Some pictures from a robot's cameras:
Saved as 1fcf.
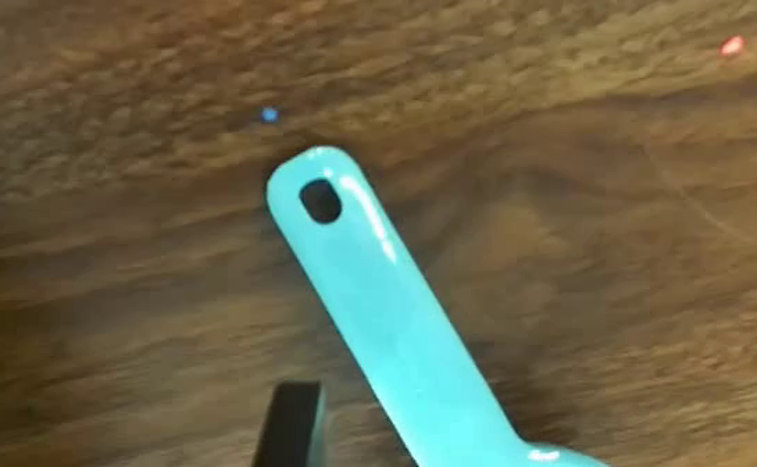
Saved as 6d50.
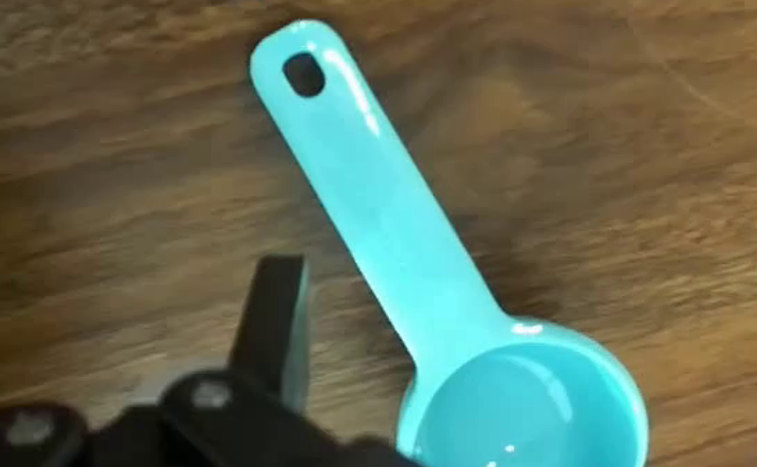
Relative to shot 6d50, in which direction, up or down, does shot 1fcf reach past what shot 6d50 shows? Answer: up
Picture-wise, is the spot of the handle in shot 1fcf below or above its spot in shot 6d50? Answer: below
